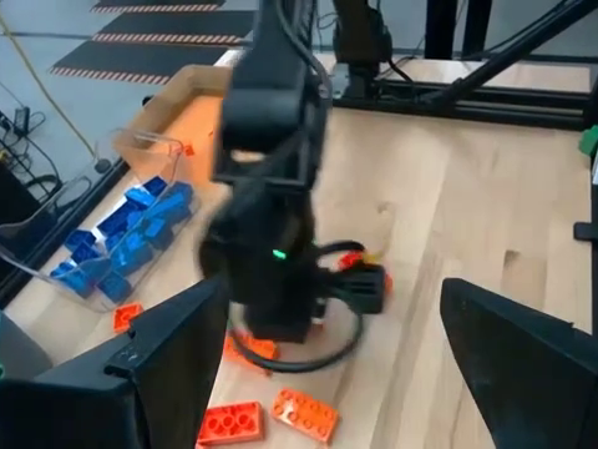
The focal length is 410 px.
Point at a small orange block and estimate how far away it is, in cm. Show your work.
Position in the image: (302, 412)
Opposite edges: (276, 399), (334, 428)
Apparent size = √((334 - 276)² + (428 - 399)²) = 65 px
True size ≈ 6.8 cm
Distance = focal length × true size / apparent size = 410 × 6.8 / 65 = 42.9 cm
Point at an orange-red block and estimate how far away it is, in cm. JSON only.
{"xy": [269, 353], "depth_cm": 46.1}
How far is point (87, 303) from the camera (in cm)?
55.6
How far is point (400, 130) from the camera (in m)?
0.683
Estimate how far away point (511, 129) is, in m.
0.643
